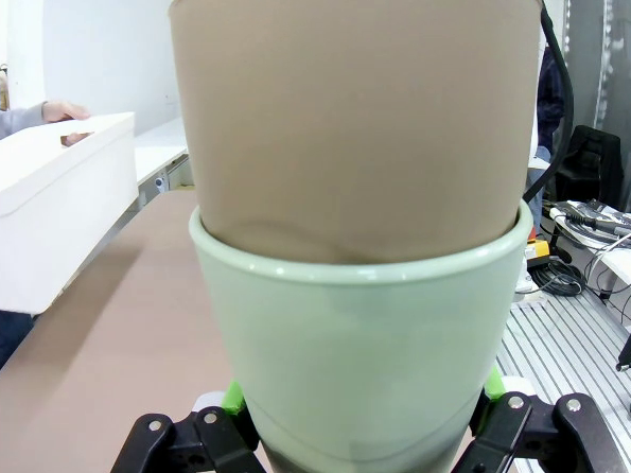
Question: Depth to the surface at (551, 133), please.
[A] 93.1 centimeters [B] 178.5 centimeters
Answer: [B] 178.5 centimeters

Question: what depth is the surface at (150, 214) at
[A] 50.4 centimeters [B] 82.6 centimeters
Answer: [B] 82.6 centimeters

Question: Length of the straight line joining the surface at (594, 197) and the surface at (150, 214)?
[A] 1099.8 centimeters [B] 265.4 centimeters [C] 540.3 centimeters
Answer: [B] 265.4 centimeters

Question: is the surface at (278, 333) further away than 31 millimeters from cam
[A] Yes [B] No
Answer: [A] Yes

